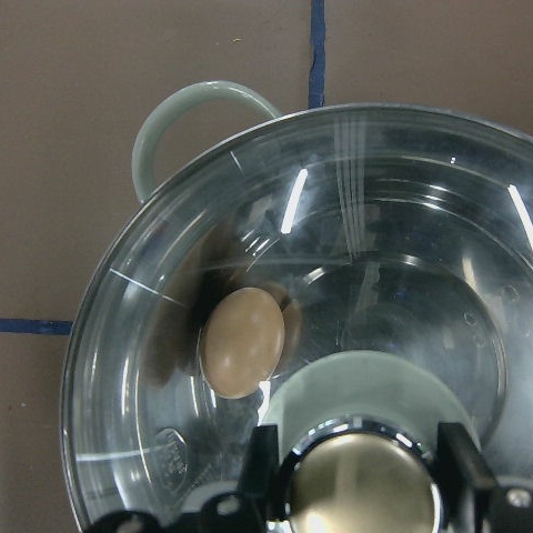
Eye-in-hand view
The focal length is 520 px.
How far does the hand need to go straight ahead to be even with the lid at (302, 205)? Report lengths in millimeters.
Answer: 89 millimeters or so.
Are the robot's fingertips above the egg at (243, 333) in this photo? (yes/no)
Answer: No.
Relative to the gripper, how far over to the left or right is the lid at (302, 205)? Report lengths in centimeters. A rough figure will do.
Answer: That's 2 centimeters left.
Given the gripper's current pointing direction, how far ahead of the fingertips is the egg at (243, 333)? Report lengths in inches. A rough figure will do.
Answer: Approximately 4 inches.
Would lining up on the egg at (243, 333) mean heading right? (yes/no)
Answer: No.
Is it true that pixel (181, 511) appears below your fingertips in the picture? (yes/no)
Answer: Yes.
